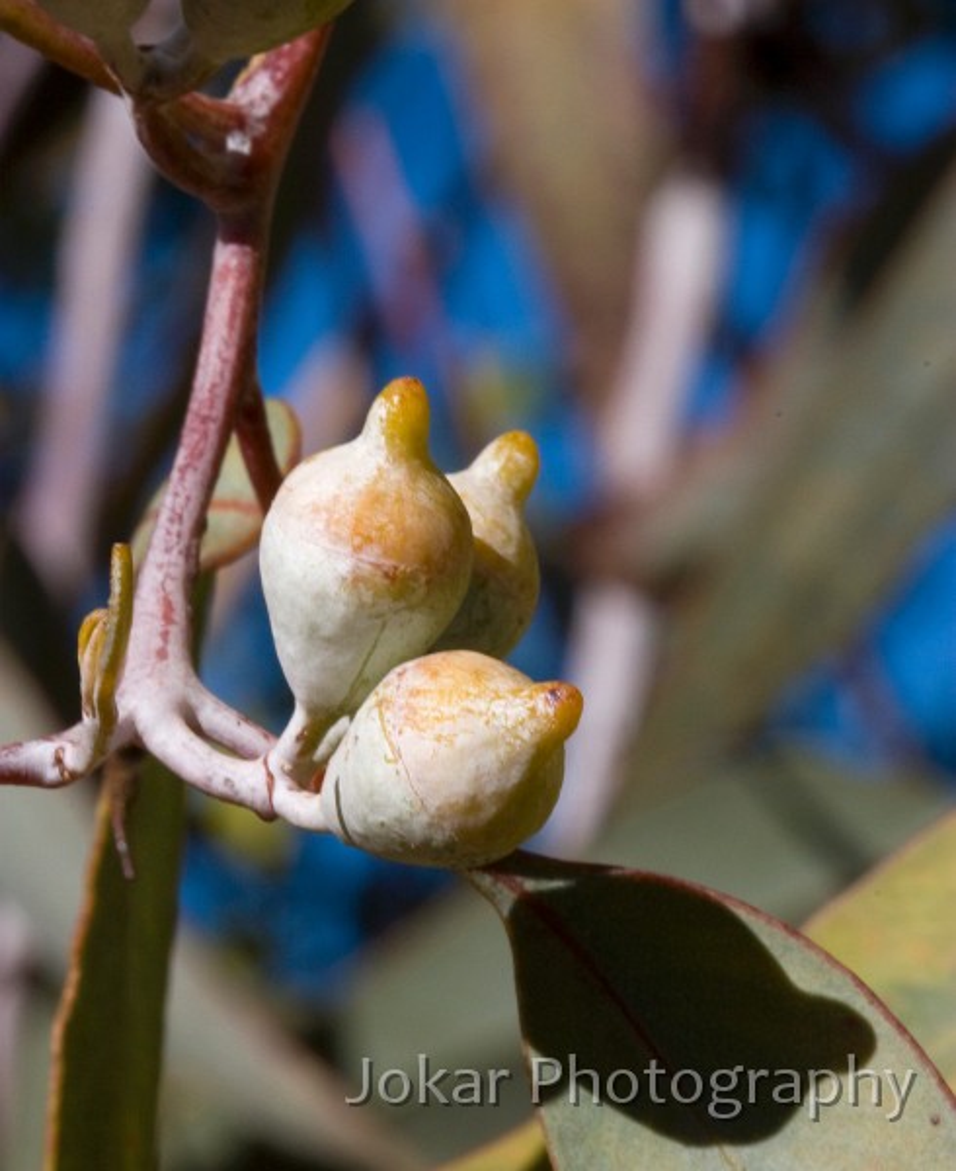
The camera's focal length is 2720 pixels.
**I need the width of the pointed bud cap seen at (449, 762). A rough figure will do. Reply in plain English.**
The real-world width of the pointed bud cap seen at (449, 762) is close to 12 millimetres.

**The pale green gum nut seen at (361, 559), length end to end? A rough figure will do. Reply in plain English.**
The estimated length of the pale green gum nut seen at (361, 559) is 22 millimetres.

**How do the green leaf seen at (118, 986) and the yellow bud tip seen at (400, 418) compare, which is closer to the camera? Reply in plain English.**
Between the green leaf seen at (118, 986) and the yellow bud tip seen at (400, 418), the one closer to the camera is the yellow bud tip.

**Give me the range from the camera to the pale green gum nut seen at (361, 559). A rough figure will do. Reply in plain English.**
The estimated depth of the pale green gum nut seen at (361, 559) from the camera is 157 millimetres.

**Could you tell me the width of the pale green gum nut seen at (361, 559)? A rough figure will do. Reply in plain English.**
From the image, the width of the pale green gum nut seen at (361, 559) is estimated at 12 millimetres.

